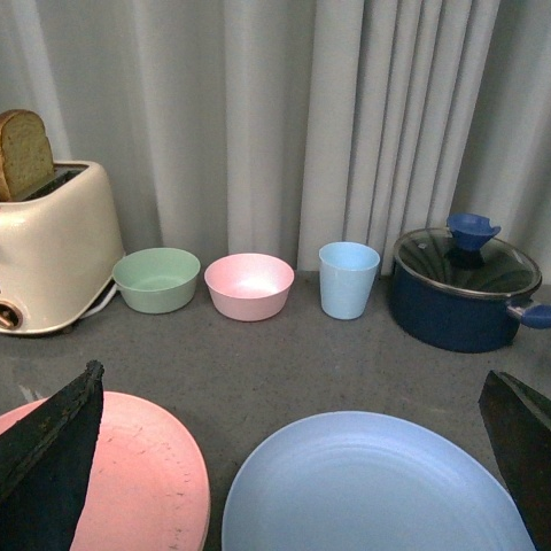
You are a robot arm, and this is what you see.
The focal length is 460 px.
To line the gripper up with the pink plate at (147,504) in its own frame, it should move 0.089 meters left and 0.260 meters down.
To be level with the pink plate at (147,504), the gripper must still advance 0.145 meters.
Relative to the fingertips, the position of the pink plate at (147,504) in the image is lower.
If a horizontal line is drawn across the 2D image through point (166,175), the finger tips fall below it.
